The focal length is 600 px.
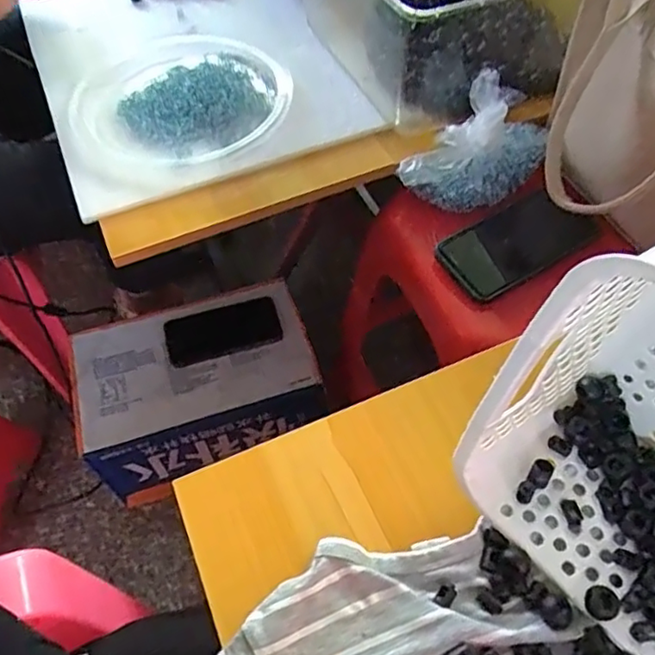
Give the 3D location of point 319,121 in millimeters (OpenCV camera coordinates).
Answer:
(-9, -235, 680)

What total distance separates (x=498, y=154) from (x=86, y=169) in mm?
421

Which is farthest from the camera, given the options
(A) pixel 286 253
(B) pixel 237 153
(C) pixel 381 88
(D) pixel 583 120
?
(A) pixel 286 253

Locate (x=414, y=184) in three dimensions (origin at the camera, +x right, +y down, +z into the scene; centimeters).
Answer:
(8.9, -14.6, 61.1)

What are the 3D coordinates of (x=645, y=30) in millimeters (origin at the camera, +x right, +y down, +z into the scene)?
(263, -246, 495)

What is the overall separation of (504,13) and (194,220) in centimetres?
44.4

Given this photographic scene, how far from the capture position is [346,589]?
347mm

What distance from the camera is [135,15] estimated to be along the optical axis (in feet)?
2.65

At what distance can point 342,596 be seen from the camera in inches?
13.62

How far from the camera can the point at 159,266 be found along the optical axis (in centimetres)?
93.1

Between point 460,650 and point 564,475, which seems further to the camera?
point 564,475

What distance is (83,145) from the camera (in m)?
0.61

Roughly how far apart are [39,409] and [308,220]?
0.57 meters

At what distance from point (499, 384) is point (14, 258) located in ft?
2.28

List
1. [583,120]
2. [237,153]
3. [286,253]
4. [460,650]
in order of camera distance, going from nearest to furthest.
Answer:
[460,650]
[583,120]
[237,153]
[286,253]

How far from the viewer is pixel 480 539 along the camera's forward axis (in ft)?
1.19

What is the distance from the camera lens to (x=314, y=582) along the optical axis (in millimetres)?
345

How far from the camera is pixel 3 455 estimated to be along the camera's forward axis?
100.0cm

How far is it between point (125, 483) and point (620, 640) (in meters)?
0.70

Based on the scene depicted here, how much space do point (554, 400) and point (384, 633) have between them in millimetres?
179

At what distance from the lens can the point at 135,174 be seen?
0.61 meters

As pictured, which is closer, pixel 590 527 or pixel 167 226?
pixel 590 527
